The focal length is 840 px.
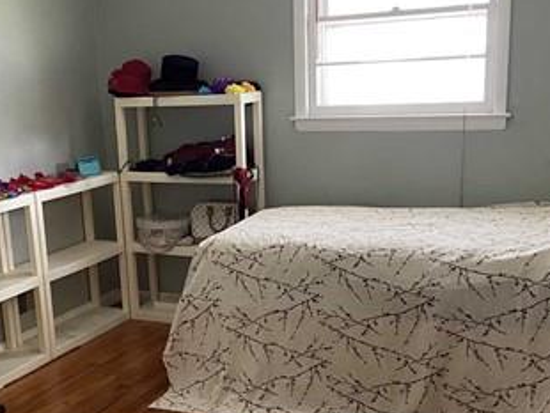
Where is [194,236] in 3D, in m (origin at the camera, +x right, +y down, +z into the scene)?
(-0.41, 0.15, 4.27)

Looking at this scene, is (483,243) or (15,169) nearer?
(483,243)

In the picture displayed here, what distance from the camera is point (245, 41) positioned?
13.9ft

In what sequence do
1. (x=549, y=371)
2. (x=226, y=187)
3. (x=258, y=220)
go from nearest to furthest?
(x=549, y=371)
(x=258, y=220)
(x=226, y=187)

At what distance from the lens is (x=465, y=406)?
10.2 ft

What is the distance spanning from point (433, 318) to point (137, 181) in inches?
72.4

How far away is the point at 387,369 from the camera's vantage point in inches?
125

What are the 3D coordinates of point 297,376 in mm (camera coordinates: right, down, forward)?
(85, 666, 3287)

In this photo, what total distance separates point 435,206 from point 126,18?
1.88 meters

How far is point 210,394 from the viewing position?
3384 mm

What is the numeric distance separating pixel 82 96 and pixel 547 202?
2.37 m

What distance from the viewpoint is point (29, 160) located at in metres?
4.08

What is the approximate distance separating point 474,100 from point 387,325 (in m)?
1.30

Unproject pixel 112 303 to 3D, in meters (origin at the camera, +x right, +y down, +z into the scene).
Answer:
(-0.92, 0.55, 4.69)

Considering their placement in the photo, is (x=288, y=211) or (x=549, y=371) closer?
(x=549, y=371)

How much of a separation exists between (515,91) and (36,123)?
224 cm

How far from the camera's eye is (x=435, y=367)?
10.2 feet

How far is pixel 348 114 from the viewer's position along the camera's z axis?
4.14 meters

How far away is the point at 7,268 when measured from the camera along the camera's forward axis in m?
3.83

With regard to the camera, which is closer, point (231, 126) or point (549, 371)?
point (549, 371)

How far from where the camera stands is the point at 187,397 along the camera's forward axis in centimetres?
338

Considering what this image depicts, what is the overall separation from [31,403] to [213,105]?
173 centimetres

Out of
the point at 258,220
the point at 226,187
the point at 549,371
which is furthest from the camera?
the point at 226,187
